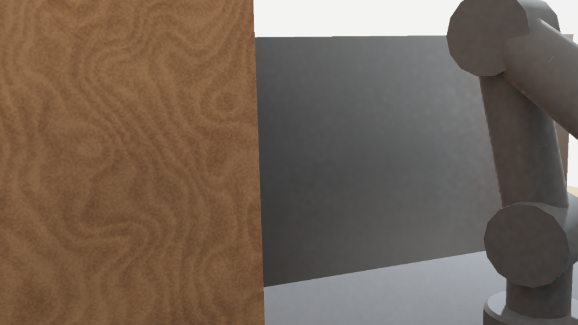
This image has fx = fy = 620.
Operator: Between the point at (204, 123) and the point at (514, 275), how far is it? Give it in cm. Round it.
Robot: Approx. 41 cm.
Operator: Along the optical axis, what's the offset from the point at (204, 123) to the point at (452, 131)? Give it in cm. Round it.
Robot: Approx. 86 cm.
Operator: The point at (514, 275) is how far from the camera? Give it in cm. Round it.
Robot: Approx. 63 cm.
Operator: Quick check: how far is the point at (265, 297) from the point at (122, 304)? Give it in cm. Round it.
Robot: Approx. 47 cm.
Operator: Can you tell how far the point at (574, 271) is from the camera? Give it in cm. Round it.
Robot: Approx. 88 cm.
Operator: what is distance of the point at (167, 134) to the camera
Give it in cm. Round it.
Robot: Approx. 35 cm.
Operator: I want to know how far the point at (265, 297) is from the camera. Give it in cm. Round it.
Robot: Approx. 81 cm.
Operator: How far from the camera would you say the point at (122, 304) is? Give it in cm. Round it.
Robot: Approx. 35 cm.
